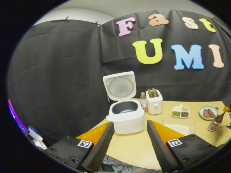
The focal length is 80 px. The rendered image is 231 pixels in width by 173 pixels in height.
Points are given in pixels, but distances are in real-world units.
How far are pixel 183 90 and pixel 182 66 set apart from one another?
31.1 centimetres

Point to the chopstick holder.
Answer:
[213, 125]

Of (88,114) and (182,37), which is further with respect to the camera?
(88,114)

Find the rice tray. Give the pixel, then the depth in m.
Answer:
(179, 123), 0.406 m

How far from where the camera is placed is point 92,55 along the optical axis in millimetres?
1080

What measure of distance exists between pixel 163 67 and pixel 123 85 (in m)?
0.510

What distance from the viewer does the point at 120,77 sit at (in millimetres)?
648

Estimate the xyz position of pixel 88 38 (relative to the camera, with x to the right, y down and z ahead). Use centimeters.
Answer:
(-43.7, -79.9, 98.3)

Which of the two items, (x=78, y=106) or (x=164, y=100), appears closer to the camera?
(x=164, y=100)

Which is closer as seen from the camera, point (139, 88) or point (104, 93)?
point (139, 88)

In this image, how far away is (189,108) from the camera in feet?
1.721

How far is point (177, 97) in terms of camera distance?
775 mm

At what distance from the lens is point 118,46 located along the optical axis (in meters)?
1.002

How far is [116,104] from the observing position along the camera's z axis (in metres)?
0.710

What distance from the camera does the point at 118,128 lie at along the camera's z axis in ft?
1.605

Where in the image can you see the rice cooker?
[126, 115]

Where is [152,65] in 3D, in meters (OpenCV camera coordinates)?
(0.411, -0.269, 0.836)

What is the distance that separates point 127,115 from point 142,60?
717mm

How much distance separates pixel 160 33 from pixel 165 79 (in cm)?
61.5

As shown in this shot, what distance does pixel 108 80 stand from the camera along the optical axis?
66.0 cm
